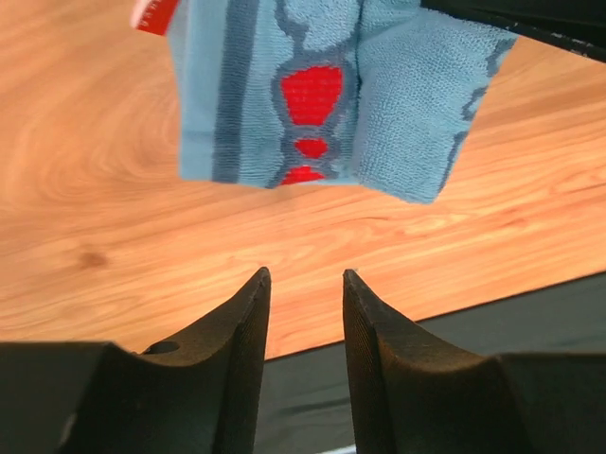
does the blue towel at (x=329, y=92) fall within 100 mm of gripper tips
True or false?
true

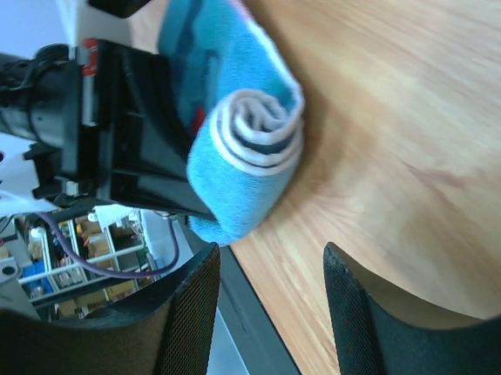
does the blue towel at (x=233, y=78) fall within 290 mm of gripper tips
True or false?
true

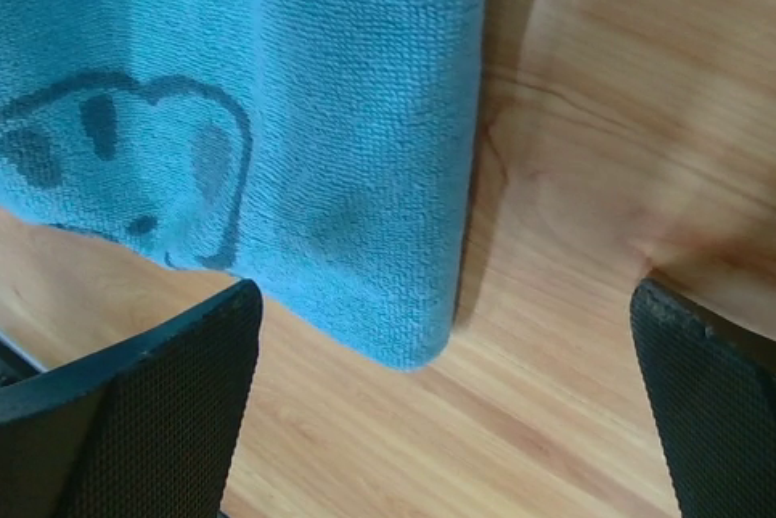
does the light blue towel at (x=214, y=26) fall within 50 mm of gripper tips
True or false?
false

